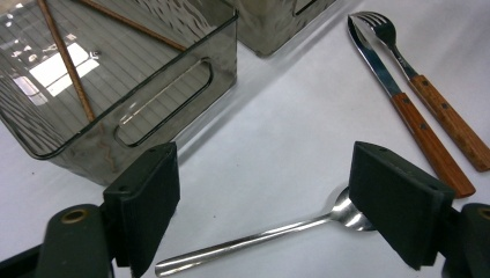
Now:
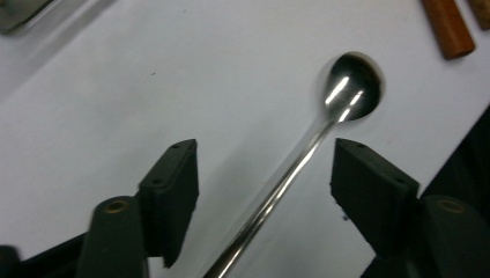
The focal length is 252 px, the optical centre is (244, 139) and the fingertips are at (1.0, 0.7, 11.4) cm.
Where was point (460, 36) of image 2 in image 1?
[459, 181]
